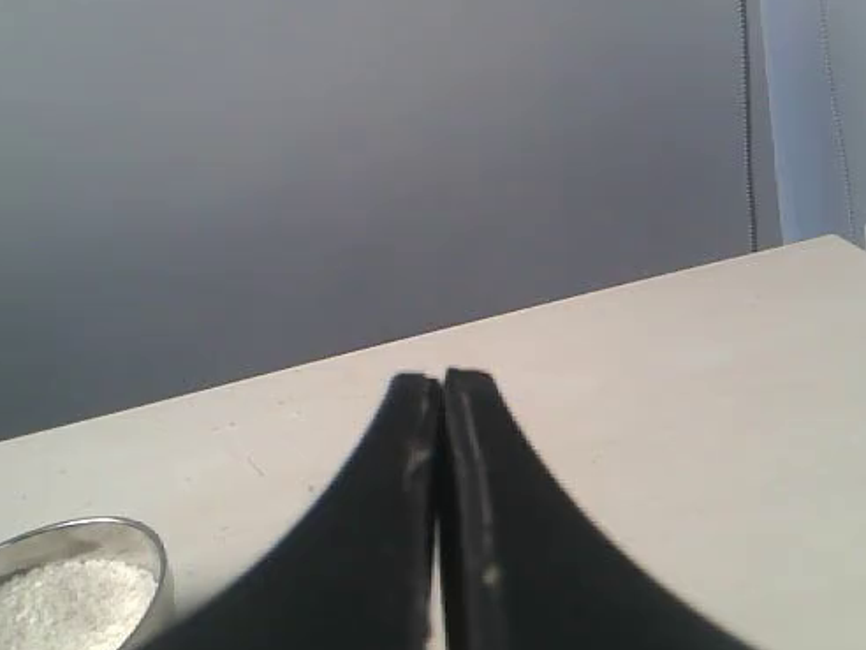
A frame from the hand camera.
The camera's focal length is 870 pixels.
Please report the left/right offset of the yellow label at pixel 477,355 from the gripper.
No yellow label in view, so I can't say.
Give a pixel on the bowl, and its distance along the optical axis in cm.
36,592, 43.8 centimetres
